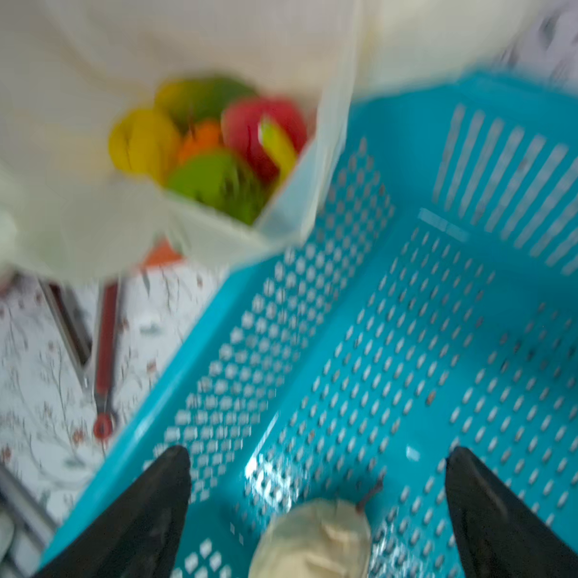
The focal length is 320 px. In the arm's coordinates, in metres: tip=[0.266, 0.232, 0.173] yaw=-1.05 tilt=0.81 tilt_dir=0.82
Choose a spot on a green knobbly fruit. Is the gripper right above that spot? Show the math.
Green knobbly fruit: pixel (214, 179)
Where the gripper would land: (378, 417)
Error right in the picture ≈ -0.094 m
Error up in the picture ≈ 0.150 m
Picture right, in the arm's axes = (cos(yaw), sin(yaw)) = (cos(-1.05), sin(-1.05)) = (0.498, -0.867)
Picture up, in the arm's axes = (-sin(yaw), cos(yaw)) = (0.867, 0.498)
Move = error right * picture right + error up * picture up = -0.094 * (0.498, -0.867) + 0.150 * (0.867, 0.498) = (0.083, 0.156) m
New position = tip + move = (0.266, 0.232) + (0.083, 0.156) = (0.349, 0.388) m
Length of the move = sqrt(0.083^2 + 0.156^2) = 0.177 m
Lined up (within 0.02 m)? 0.177 >= 0.02, so no
